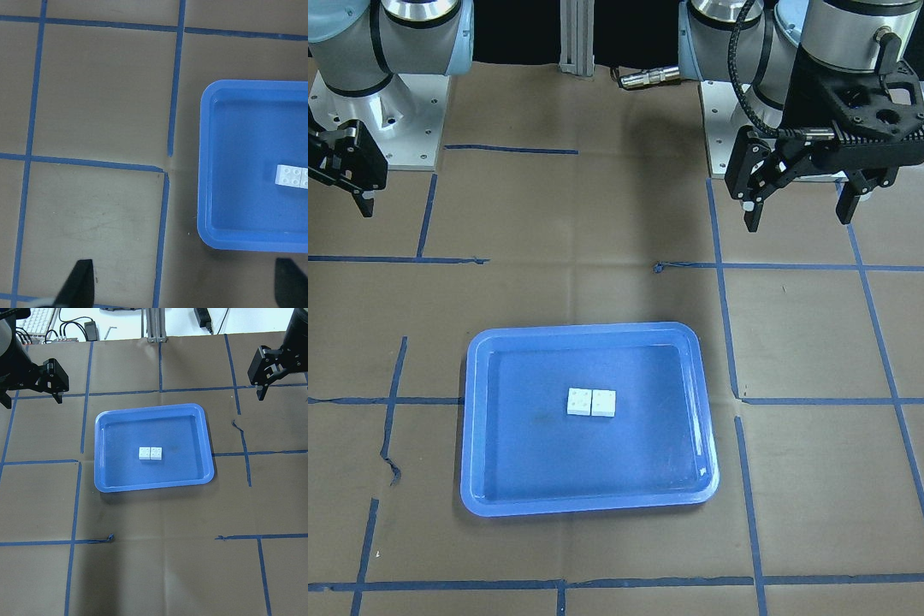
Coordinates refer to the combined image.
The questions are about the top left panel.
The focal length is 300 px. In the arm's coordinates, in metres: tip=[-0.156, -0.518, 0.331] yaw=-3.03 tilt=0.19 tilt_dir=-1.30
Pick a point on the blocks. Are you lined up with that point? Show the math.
Blocks: at (300, 178)
Going straight down, the gripper lands at: (178, 203)
Error right in the image ≈ 0.194 m
Error up in the image ≈ 0.039 m
Image right, in the arm's axes = (cos(yaw), sin(yaw)) = (cos(-3.03), sin(-3.03)) = (-0.994, -0.111)
Image up, in the arm's axes = (-sin(yaw), cos(yaw)) = (0.111, -0.994)
Move = error right × image right + error up × image up = 0.194 × (-0.994, -0.111) + 0.039 × (0.111, -0.994) = (-0.189, -0.060) m
Goal = tip + move = (-0.156, -0.518) + (-0.189, -0.060) = (-0.345, -0.578) m
Distance to move = √((-0.189)² + (-0.060)²) = 0.198 m
Lined up (within 0.02 m)? 0.198 ≥ 0.02, so no
